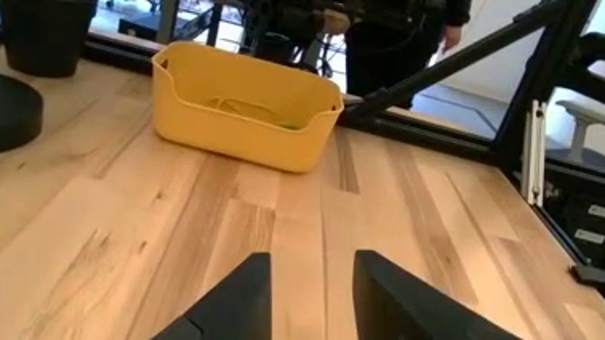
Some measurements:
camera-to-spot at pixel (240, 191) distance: 0.493 meters
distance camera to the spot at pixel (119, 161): 0.478 meters
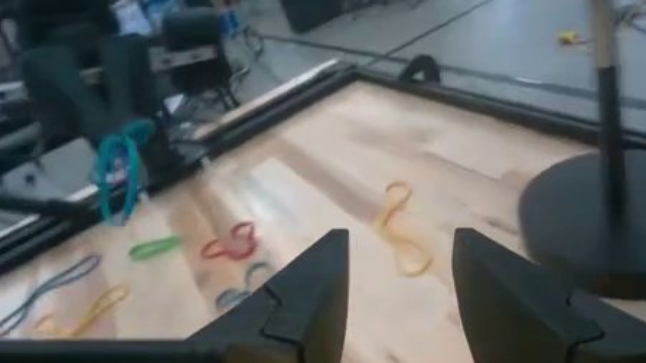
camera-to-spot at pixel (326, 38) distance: 4.532 meters
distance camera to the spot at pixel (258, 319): 0.065 meters
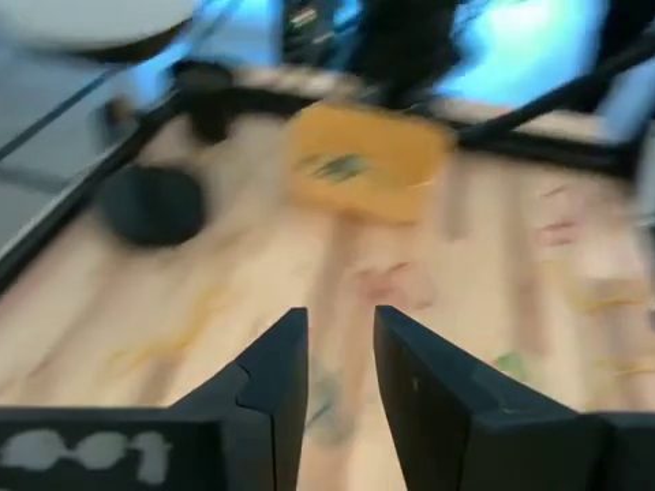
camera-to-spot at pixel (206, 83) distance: 0.629 meters
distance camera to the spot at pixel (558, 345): 0.478 meters
